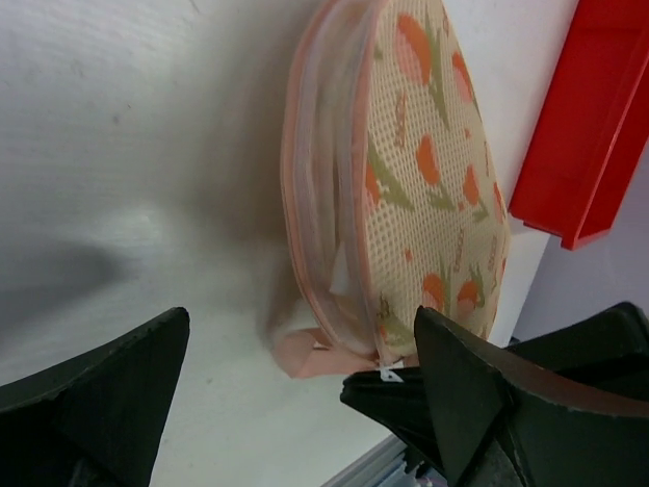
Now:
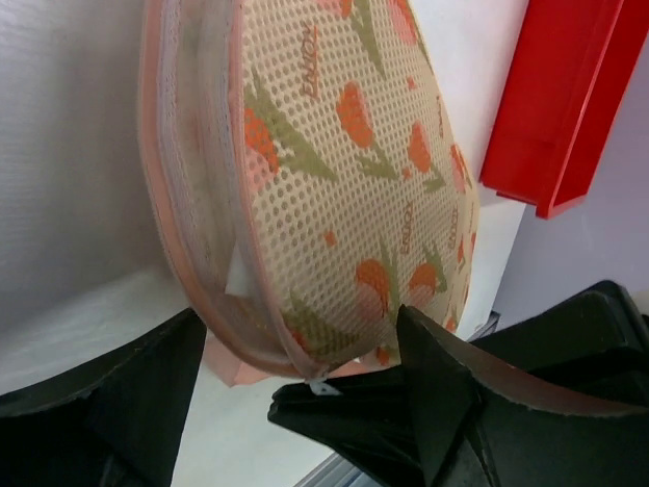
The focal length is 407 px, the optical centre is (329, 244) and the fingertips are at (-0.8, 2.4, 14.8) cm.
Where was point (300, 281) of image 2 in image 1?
[387, 286]
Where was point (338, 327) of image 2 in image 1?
[407, 325]
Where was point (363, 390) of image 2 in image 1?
[418, 380]
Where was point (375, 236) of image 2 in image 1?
[437, 256]
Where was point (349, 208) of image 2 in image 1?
[421, 232]
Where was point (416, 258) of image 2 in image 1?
[464, 276]
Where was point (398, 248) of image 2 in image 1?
[452, 266]
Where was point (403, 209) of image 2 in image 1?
[457, 235]
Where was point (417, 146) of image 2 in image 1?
[470, 183]
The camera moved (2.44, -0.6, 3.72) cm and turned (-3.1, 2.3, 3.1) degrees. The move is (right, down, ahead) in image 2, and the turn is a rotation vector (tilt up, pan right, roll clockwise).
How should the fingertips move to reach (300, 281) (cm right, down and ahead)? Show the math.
In image 1: (387, 286)
Lens distortion: small
Corrected for the turn = (387, 286) rotated by (3.1, -2.3, -3.1) degrees = (372, 261)
Parallax in x = 372 - 300 = 72 px
Pixels from centre = 372 - 329 = 43 px
Depth = (focal length * move right - pixels from centre * move ahead) / parallax = (407 * 2.44 - 43 * 3.72) / 72 = (993.08 - 159.96) / 72 = 833.12 / 72 = 11.6 cm
Right of the camera = (x - centre x) * depth / focal length = (300 - 329) * 11.6 / 407 = -0.8 cm
Down from the camera = (y - centre y) * depth / focal length = (281 - 244) * 11.6 / 407 = 1.1 cm
From the fingertips = (right, down, depth) - fingertips = (-0.8, 1.1, 11.6) - (-0.8, 2.4, 14.8) = (0.0, -1.3, -3.2) cm
If I closed now, would that point be between the fingertips? no
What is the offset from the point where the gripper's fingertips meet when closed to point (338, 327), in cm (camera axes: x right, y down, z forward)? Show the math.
In image 1: (407, 325)
Lens distortion: small
Corrected for the turn = (407, 325) rotated by (3.1, -2.3, -3.1) degrees = (393, 298)
Parallax in x = 393 - 338 = 55 px
Pixels from centre = 393 - 329 = 64 px
Depth = (focal length * move right - pixels from centre * move ahead) / parallax = (407 * 2.44 - 64 * 3.72) / 55 = (993.08 - 238.08) / 55 = 755 / 55 = 13.7 cm
Right of the camera = (x - centre x) * depth / focal length = (338 - 329) * 13.7 / 407 = 0.3 cm
Down from the camera = (y - centre y) * depth / focal length = (327 - 244) * 13.7 / 407 = 2.8 cm
From the fingertips = (right, down, depth) - fingertips = (0.3, 2.8, 13.7) - (-0.8, 2.4, 14.8) = (1.1, 0.4, -1.1) cm
If I closed now, would that point be between the fingertips? yes
